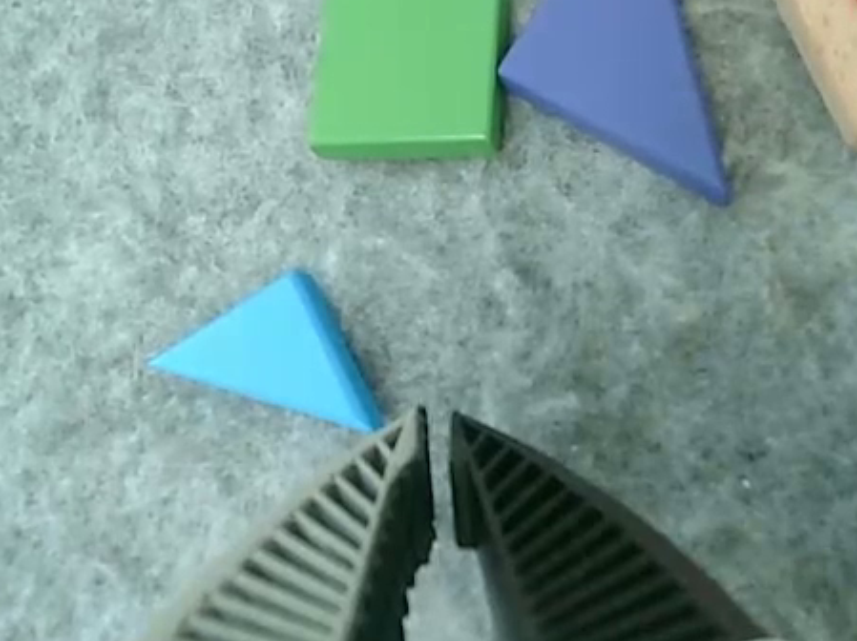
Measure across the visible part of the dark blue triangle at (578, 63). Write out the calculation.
Actual size ≈ 3.5 cm
Edges: (506, 85), (685, 32)
Size in pixels = √((685 - 506)² + (85 - 32)²) = 187 px
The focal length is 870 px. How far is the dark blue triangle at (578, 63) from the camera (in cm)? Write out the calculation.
Depth = focal length × actual size / size in pixels = 870 × 3.5 / 187 = 16.3 cm
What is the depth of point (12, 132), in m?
0.196
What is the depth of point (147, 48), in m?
0.195
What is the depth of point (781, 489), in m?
0.152
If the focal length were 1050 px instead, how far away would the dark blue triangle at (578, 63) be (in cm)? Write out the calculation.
Depth = focal length × actual size / size in pixels = 1050 × 3.5 / 187 = 19.7 cm
